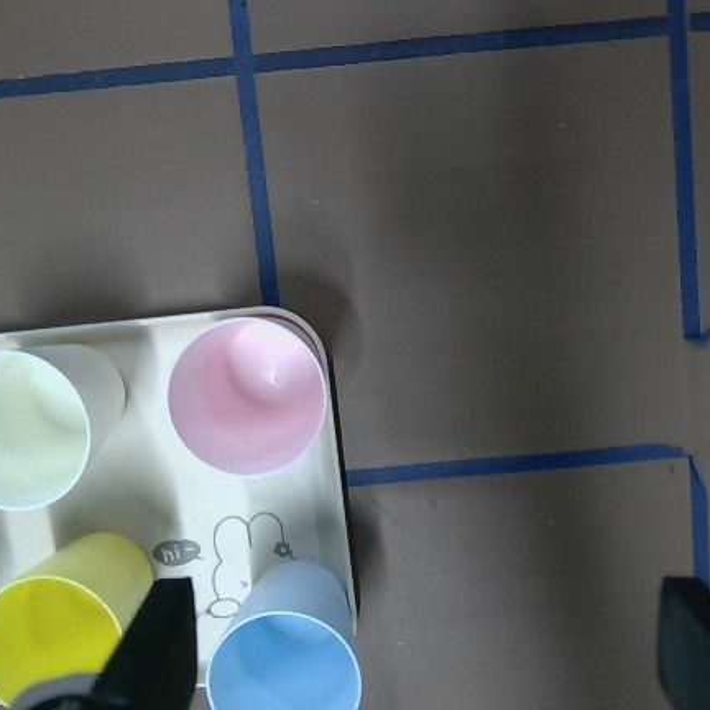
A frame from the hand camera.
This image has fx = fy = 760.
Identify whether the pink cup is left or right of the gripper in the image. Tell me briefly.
I'm going with left.
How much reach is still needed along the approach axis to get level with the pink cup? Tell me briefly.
282mm forward.
